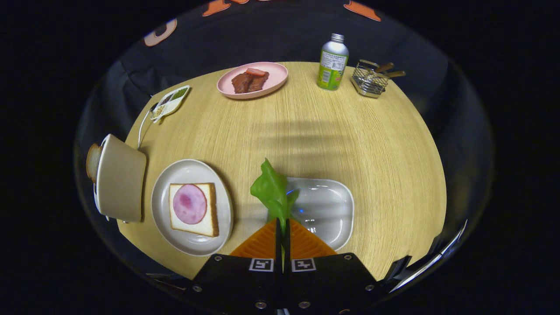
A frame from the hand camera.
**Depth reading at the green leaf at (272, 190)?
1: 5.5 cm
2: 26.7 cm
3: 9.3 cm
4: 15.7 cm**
4

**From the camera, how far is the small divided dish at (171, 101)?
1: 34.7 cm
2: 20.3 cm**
1

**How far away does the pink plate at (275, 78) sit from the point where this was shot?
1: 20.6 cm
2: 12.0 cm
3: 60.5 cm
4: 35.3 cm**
4

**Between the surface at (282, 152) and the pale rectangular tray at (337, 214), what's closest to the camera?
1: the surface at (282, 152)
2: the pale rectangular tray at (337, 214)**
2

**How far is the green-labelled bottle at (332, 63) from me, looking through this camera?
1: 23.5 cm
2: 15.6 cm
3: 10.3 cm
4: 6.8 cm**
1

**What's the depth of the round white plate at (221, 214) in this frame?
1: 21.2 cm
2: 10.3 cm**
1

